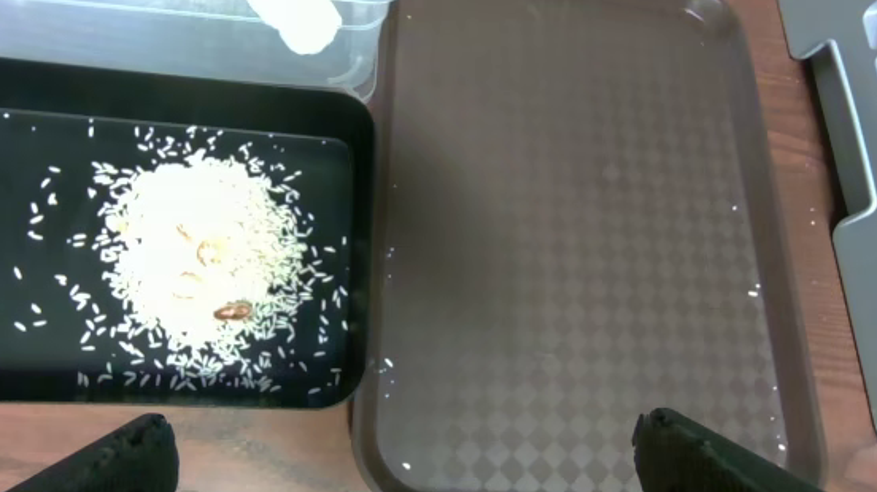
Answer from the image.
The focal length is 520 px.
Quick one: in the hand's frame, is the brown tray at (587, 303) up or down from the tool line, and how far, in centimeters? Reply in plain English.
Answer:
The up/down move of the end effector in its own frame that lines it up with the brown tray at (587, 303) is 10.6 cm down.
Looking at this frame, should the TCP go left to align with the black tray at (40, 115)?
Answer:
Yes
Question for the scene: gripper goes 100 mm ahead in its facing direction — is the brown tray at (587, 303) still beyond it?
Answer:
Yes
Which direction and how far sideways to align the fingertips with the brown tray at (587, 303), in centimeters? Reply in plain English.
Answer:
The TCP must translate sideways to align with the brown tray at (587, 303), by 12.2 cm right.
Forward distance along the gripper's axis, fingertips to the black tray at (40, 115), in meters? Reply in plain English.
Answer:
Only counting the approach direction, the black tray at (40, 115) is forward of the fingertip plane by 0.256 m.
